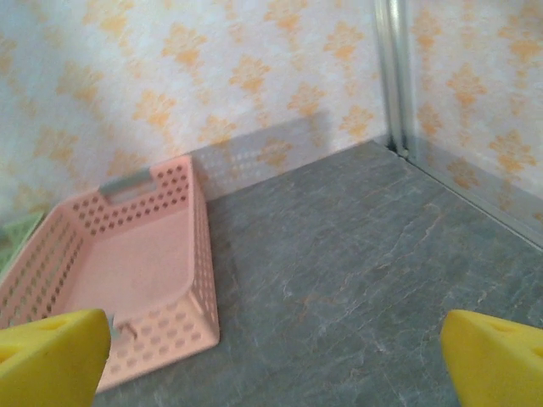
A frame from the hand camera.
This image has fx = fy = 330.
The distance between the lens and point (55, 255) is 16.9 in.
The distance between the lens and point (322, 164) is 20.8 in.
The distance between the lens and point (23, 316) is 13.5 in.
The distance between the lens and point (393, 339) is 10.3 in.
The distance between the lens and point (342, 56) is 19.1 in.
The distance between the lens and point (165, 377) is 11.4 in.
